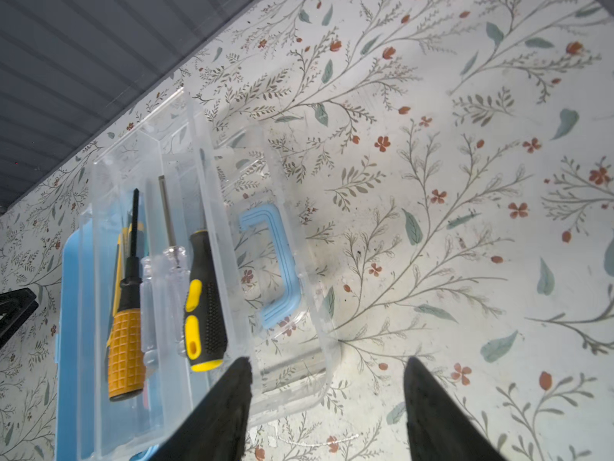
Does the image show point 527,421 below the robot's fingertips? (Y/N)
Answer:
Y
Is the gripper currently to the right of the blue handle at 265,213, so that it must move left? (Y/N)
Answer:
Y
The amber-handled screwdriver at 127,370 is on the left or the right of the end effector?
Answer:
left
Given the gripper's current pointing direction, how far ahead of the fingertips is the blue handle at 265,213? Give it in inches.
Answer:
9.0
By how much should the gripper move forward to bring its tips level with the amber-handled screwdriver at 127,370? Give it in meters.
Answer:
0.056
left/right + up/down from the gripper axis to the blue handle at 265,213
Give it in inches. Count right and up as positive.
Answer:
(-2.9, -1.7)
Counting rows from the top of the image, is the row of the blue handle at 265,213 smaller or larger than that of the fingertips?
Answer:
smaller
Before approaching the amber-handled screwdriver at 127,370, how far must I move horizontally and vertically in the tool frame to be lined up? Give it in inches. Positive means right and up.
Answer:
(-5.4, -3.0)
